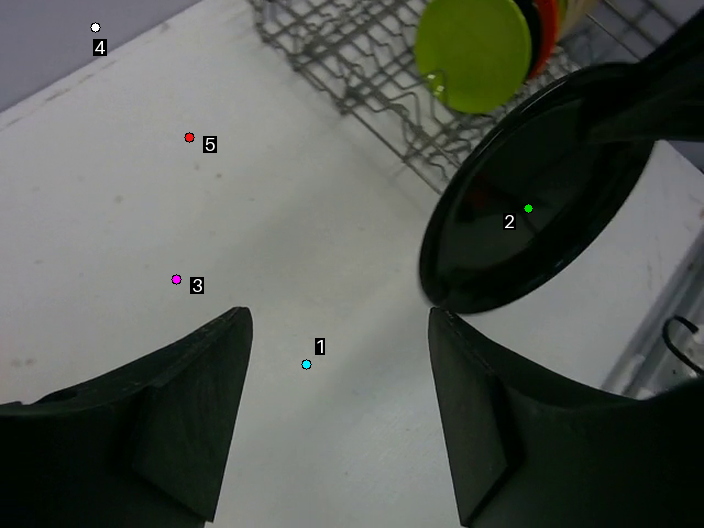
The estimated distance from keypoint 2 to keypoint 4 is 50.4 centimeters.
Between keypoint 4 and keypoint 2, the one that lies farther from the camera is keypoint 4.
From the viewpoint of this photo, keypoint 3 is 44.2 centimeters away.
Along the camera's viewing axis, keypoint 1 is 44.4 centimeters out.
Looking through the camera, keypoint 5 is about 49.0 centimeters away.
